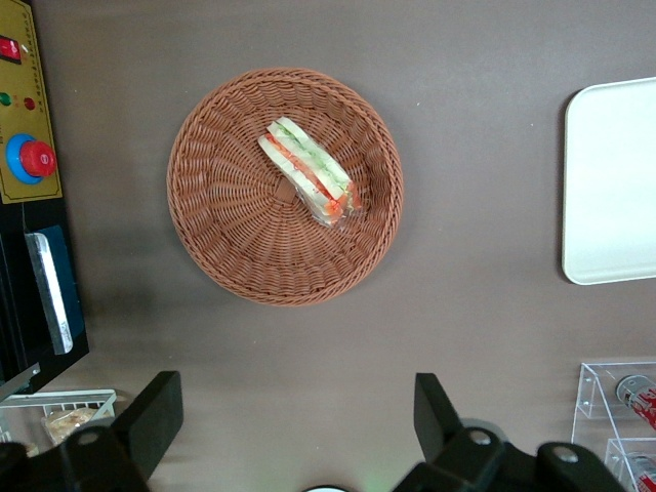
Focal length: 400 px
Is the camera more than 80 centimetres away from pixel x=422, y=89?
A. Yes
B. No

B

